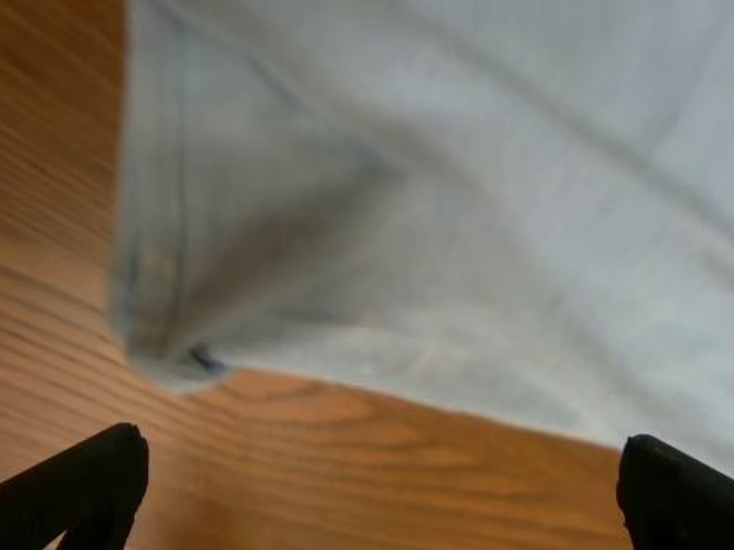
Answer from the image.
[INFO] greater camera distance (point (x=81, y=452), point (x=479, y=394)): Point (x=479, y=394)
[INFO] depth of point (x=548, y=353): 21.6 centimetres
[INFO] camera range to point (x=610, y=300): 20.8 centimetres
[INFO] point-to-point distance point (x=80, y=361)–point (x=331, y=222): 10.8 centimetres
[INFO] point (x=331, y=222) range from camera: 17.8 centimetres
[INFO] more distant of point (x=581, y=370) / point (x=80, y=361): Point (x=581, y=370)
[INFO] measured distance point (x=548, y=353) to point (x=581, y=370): 2.1 centimetres
